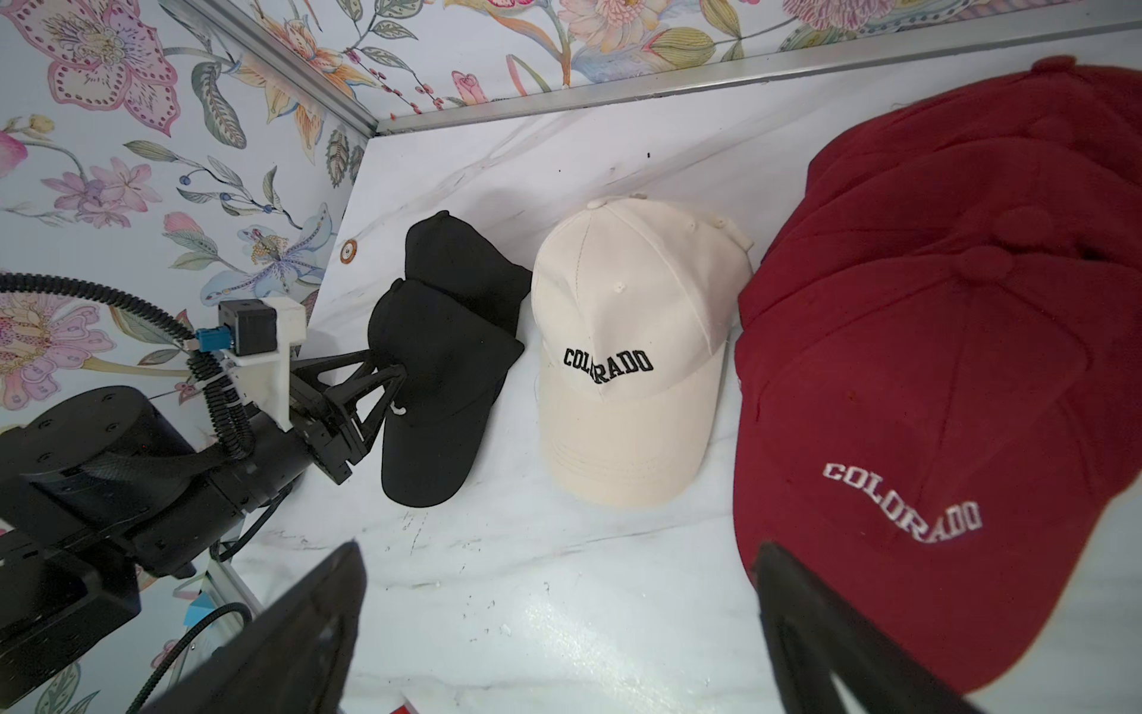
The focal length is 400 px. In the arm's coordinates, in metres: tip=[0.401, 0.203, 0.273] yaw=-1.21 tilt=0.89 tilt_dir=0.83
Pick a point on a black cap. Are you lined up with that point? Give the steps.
Black cap: pixel (458, 355)
Where the gripper would land if lowered straight down: (721, 507)
Gap right in the image ~ -0.235 m
Gap up in the image ~ 0.131 m
Image right, in the arm's axes = (cos(yaw), sin(yaw)) = (cos(-1.21), sin(-1.21)) = (0.353, -0.936)
Image up, in the arm's axes = (-sin(yaw), cos(yaw)) = (0.936, 0.353)
Move = gap right * image right + gap up * image up = -0.235 * (0.353, -0.936) + 0.131 * (0.936, 0.353) = (0.040, 0.266) m
New position = tip + move = (0.401, 0.203) + (0.040, 0.266) = (0.441, 0.469) m
Distance to move = sqrt(0.040**2 + 0.266**2) = 0.269 m
Lined up (within 0.02 m)? 0.269 >= 0.02, so no
